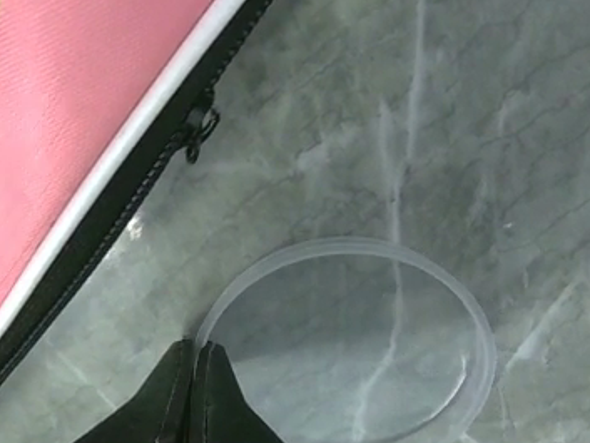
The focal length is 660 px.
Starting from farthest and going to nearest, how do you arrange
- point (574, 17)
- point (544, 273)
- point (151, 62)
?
1. point (544, 273)
2. point (574, 17)
3. point (151, 62)

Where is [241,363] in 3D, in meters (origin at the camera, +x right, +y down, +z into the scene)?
(-0.013, 0.033, 0.152)

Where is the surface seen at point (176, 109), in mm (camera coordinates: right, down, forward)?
(-17, -16, 94)

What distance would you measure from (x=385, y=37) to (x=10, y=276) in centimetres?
7.7

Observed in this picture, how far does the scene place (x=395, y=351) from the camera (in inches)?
5.99

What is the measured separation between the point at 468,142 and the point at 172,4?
69mm

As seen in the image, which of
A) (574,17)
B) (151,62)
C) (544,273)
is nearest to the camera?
(151,62)

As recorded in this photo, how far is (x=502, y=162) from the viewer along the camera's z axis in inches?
5.25

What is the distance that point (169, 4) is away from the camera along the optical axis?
0.277ft

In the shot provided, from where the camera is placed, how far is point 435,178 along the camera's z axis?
13.4 centimetres

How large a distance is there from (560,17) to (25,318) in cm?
10.6

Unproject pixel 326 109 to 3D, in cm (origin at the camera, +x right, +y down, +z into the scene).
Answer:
(0.6, -2.1, 12.7)

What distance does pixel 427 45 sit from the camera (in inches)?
4.86

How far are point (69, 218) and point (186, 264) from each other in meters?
0.05

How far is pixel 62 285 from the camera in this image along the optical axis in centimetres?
10.7

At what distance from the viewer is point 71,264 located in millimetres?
105

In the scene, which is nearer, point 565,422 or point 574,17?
point 574,17

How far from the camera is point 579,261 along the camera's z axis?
0.471 feet

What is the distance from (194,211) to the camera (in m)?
0.14

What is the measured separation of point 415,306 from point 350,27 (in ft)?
0.20

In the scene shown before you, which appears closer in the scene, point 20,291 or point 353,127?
point 20,291

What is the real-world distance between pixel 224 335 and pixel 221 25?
0.08 metres
